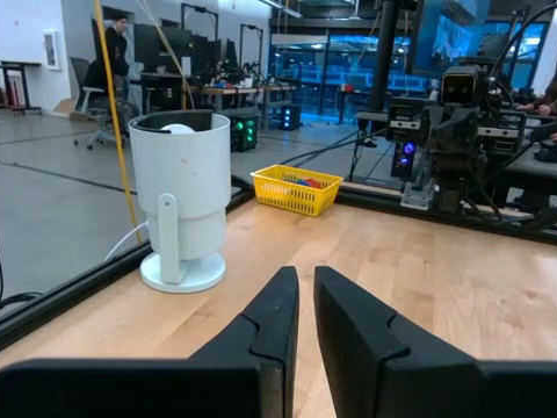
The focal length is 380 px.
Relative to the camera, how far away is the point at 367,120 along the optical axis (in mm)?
1206

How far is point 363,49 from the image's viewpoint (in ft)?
15.241

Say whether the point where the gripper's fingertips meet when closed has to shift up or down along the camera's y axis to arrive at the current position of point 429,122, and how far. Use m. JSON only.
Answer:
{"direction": "up", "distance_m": 0.143}

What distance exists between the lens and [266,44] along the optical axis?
486.6cm

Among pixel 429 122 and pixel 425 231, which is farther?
pixel 425 231

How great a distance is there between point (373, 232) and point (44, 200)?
8.863 feet

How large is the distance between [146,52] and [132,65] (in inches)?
7.99

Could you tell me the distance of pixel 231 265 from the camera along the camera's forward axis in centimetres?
49.2

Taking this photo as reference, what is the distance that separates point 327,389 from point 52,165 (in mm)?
3784

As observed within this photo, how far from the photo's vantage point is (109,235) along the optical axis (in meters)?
2.198

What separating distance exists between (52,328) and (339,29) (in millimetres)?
5134

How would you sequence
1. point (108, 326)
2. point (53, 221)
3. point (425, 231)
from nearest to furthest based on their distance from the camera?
point (108, 326) → point (425, 231) → point (53, 221)

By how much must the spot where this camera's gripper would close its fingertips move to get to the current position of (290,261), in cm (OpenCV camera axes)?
(0.9, 5.2, 40.7)

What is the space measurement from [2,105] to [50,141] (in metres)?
2.138

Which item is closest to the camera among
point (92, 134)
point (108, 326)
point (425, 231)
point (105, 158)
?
point (108, 326)

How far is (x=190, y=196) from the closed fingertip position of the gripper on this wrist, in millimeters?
290

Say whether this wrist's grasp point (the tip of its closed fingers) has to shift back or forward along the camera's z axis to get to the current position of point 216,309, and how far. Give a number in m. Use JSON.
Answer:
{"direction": "forward", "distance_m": 0.288}

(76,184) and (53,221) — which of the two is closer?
(53,221)

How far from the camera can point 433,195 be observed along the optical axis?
2.370 feet

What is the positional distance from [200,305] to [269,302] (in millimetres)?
343

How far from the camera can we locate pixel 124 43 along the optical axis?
3.739 metres

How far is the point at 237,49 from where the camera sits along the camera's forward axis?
16.136 ft

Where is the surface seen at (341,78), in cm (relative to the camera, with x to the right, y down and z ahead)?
(79.9, -165.6, 480.7)

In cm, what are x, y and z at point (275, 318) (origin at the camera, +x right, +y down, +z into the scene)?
(-0.1, 2.1, 7.2)

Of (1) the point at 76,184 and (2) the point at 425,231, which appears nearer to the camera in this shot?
(2) the point at 425,231

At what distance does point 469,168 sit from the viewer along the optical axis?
66.7cm

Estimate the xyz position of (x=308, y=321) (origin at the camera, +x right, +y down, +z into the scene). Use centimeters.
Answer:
(3.1, 11.8, 39.5)
